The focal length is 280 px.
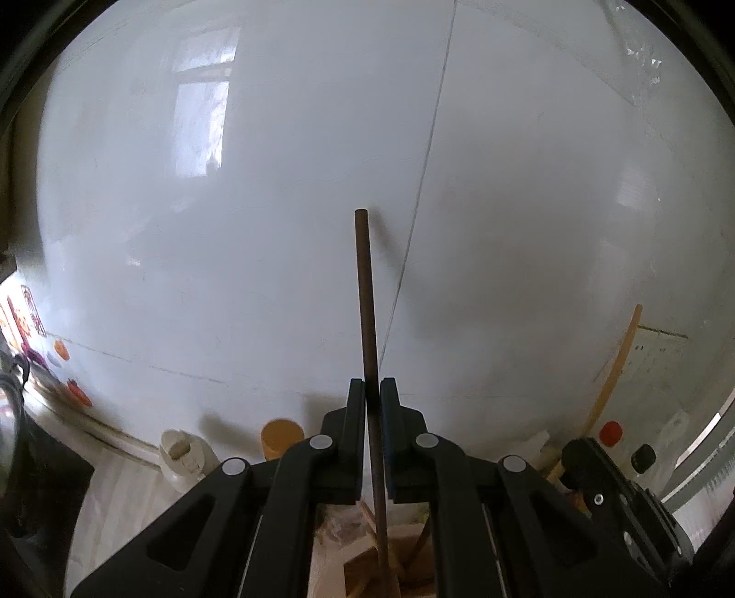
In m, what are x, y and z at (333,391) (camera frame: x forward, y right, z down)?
(0.207, -0.027, 0.061)

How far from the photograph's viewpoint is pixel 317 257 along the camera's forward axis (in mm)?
154

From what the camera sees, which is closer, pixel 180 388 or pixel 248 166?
pixel 248 166

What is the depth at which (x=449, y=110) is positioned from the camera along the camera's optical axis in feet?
0.375

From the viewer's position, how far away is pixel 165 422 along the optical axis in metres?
0.238

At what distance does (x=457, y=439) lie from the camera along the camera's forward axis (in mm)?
248

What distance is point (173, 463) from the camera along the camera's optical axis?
0.172 metres

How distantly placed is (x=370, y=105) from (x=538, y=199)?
0.110 meters

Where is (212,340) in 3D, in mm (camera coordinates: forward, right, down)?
(181, -113, 22)

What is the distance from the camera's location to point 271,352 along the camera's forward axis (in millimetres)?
187

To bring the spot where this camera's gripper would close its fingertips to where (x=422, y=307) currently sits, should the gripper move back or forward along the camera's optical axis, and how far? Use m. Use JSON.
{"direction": "forward", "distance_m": 0.042}

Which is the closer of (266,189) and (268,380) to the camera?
(266,189)

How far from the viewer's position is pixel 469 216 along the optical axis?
0.474 ft

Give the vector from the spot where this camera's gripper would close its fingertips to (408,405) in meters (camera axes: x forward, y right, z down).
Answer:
(0.088, 0.032, 0.042)

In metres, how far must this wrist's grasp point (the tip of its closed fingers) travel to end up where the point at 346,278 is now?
0.063

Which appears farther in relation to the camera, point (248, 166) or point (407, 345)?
point (407, 345)

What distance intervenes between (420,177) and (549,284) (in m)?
0.116

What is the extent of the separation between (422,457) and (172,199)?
0.182 metres

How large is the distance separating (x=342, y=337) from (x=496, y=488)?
0.137 m

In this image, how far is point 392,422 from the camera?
0.090 metres

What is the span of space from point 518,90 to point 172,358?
30.7 centimetres

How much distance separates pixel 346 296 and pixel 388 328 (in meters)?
0.035

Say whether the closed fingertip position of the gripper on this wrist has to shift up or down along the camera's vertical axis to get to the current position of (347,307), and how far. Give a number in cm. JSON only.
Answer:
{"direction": "up", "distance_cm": 3.6}

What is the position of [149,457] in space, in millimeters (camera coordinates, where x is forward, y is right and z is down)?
(275, -322, 215)

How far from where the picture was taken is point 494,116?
0.114m
